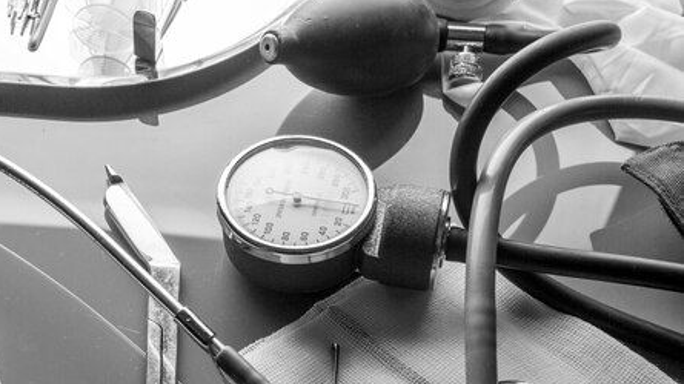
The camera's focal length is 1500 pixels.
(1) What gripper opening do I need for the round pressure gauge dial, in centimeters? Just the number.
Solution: 6.8
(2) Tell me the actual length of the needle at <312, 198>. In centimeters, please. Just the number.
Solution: 3.9
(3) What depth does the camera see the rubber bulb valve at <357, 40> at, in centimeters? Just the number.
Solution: 67.6
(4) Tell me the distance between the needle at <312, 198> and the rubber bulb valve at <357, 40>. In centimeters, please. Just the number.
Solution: 8.5
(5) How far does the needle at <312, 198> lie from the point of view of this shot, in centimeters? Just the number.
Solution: 63.9
